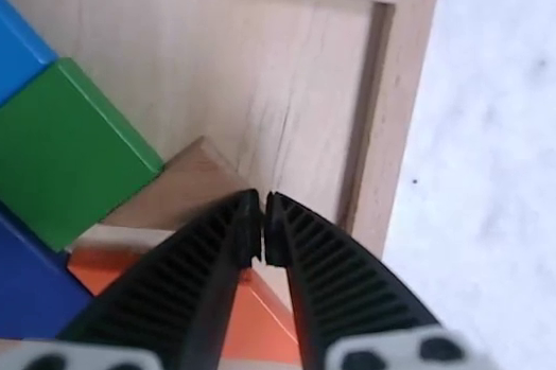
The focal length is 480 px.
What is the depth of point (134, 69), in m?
0.117
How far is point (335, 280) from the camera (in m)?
0.094
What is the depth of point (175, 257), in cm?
10.1
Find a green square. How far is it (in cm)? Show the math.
Pixel: (55, 153)
Edge pixels: (8, 102), (107, 212)
Apparent span = √((107 − 8)² + (212 − 102)²) = 148 px
True span ≈ 3.4 cm
Depth = focal length × true span / apparent span = 480 × 3.4 / 148 = 11.0 cm
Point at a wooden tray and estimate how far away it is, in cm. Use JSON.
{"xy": [277, 49], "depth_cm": 11.8}
